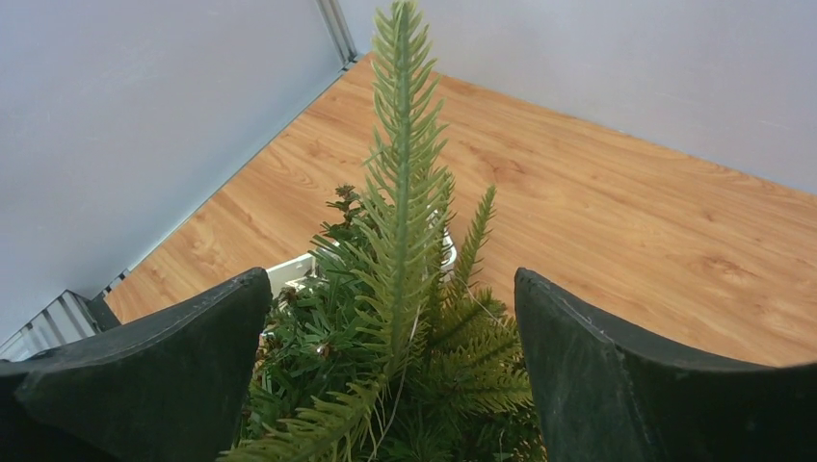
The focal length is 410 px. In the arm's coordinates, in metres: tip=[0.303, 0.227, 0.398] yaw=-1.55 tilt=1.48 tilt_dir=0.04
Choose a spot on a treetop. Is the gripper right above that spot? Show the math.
Treetop: pixel (402, 144)
Spot straight below the gripper: (475, 436)
Error right in the image ~ 0.018 m, after correcting for the viewing angle (in raw pixels, the point is left of the landing spot)
Error up in the image ~ 0.009 m
Image right, in the arm's axes = (cos(yaw), sin(yaw)) = (cos(-1.55), sin(-1.55)) = (0.021, -1.000)
Image up, in the arm's axes = (-sin(yaw), cos(yaw)) = (1.000, 0.021)
Move = error right * image right + error up * image up = 0.018 * (0.021, -1.000) + 0.009 * (1.000, 0.021) = (0.009, -0.018) m
New position = tip + move = (0.303, 0.227) + (0.009, -0.018) = (0.312, 0.209) m
Length of the move = sqrt(0.009**2 + (-0.018)**2) = 0.02012 m
Lined up (within 0.02 m)? 0.02012 >= 0.02, so no
